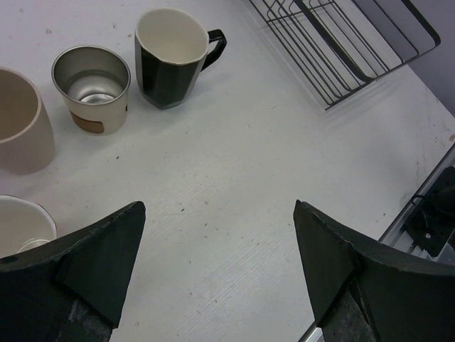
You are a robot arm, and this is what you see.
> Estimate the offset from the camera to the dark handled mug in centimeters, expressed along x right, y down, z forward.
(-7.2, -15.6, 32.7)
